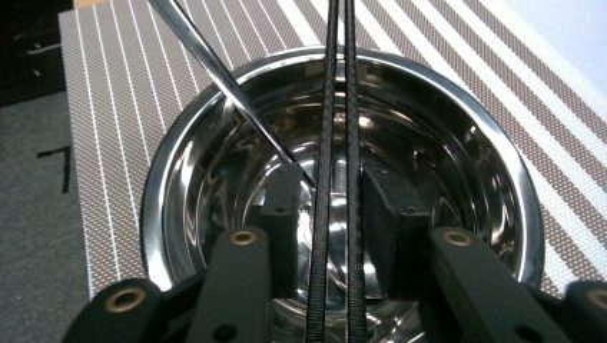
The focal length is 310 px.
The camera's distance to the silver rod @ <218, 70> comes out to 126 millimetres.
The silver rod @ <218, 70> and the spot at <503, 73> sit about 178 millimetres from each other.
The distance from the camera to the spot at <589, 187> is 163 millimetres.
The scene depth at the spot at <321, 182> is 89 millimetres.
